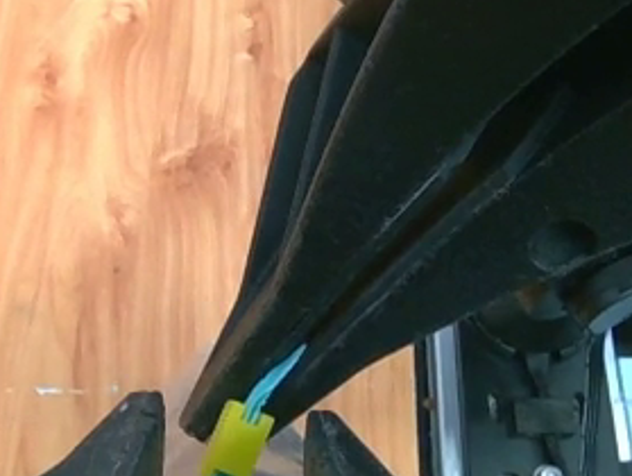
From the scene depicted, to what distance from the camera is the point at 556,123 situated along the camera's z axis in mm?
116

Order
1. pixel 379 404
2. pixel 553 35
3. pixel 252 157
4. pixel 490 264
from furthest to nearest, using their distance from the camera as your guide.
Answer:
pixel 252 157
pixel 379 404
pixel 490 264
pixel 553 35

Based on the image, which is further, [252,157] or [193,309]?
[252,157]

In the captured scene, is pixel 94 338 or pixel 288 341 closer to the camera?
pixel 288 341

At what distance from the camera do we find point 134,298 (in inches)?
17.53

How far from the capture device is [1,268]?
17.62 inches

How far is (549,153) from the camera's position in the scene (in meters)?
0.116

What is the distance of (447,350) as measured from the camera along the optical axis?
17.47 inches

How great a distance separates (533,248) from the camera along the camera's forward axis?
128 mm

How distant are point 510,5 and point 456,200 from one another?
32mm

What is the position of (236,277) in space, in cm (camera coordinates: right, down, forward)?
(-4.1, 2.1, 45.5)

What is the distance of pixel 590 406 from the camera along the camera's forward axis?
1.405ft

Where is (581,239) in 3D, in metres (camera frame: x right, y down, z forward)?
(0.036, 0.000, 0.126)

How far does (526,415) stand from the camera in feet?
1.371

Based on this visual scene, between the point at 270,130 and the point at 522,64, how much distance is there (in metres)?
0.399

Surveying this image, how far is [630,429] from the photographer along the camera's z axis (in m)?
0.431

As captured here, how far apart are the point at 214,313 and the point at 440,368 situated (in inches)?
4.54

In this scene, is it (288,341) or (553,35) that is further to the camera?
(288,341)

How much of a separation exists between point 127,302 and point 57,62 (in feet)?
0.534

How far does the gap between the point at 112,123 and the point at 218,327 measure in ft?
0.456

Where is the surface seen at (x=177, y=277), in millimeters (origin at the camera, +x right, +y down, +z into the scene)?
(-71, 21, 452)

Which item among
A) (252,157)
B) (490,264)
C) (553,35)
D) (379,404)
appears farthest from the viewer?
(252,157)

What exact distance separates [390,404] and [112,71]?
0.821 feet
